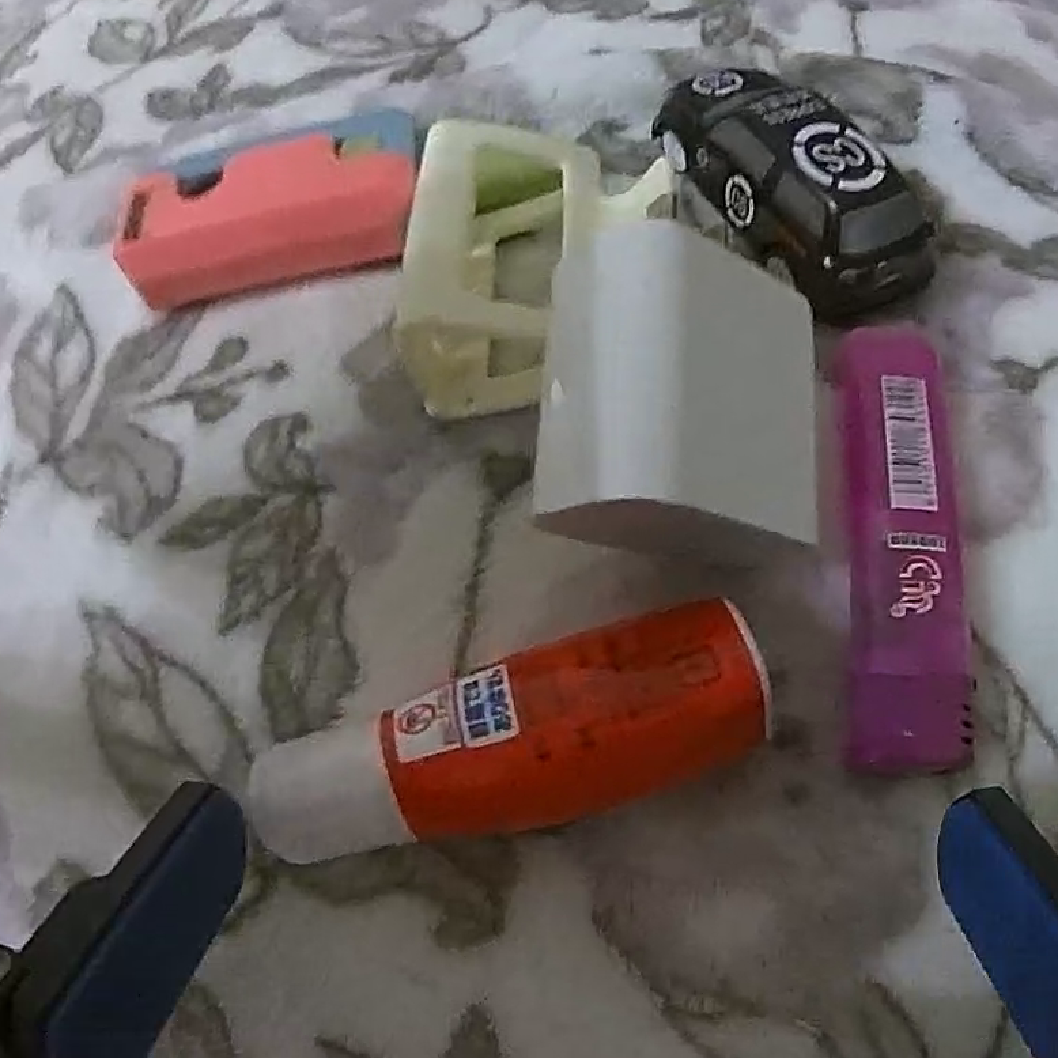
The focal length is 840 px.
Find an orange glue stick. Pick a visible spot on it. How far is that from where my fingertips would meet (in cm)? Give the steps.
Where the fingertips would meet: at (591, 773), depth ≈ 12.9 cm
Orange glue stick: at (529, 741), depth ≈ 10.6 cm
Forward = object depth − fingertip depth = 10.6 − 12.9 = -2.3 cm
Right of the fingertips ≈ -0.8 cm
Down from the fingertips ≈ -1.1 cm
Distance = √(forward² + right² + down²) = √((-2.3)² + (-0.8)² + (-1.1)²) = 2.7 cm
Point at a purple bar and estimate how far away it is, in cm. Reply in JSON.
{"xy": [905, 543], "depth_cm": 12.6}
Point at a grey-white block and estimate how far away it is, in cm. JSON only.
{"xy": [680, 403], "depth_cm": 10.6}
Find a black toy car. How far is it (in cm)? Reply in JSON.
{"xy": [794, 199], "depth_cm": 14.3}
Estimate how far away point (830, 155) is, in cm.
14.2
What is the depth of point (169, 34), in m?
0.229
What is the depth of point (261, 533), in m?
0.144
